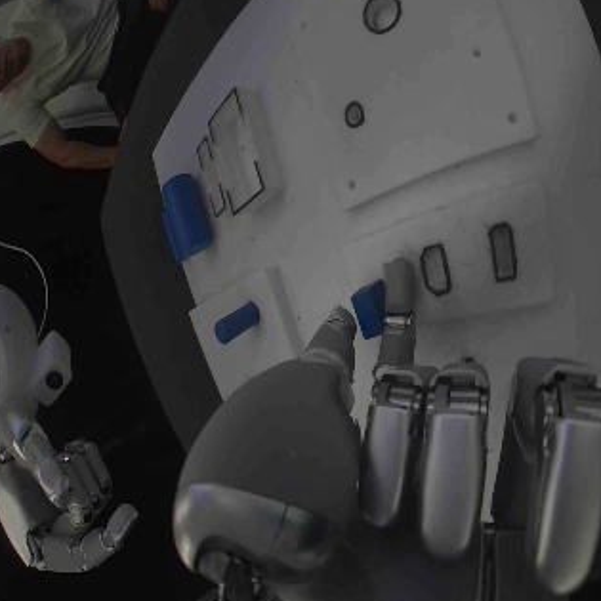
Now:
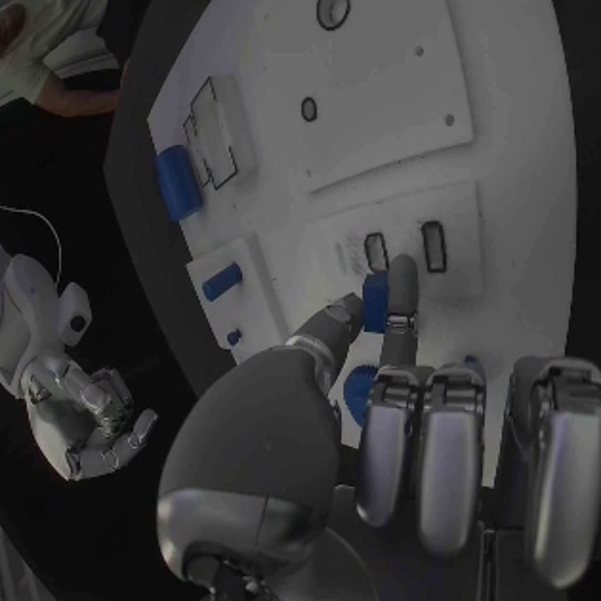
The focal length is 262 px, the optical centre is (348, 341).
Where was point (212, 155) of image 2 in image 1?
[230, 178]
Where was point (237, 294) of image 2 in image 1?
[252, 339]
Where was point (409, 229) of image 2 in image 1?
[474, 236]
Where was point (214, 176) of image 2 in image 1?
[232, 200]
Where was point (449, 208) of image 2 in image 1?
[517, 209]
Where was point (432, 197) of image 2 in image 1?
[498, 197]
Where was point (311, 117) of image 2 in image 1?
[357, 122]
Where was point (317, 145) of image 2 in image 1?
[364, 152]
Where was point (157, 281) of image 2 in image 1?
[154, 337]
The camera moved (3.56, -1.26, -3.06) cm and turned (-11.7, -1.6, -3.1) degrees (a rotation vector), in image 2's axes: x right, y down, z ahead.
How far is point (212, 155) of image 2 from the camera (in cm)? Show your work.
In image 1: (230, 178)
Lens distortion: too large to triangulate
Depth by eye ≈ 17.6 cm
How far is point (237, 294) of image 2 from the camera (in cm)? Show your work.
In image 1: (252, 339)
Lens distortion: too large to triangulate
Depth by eye ≈ 25.3 cm
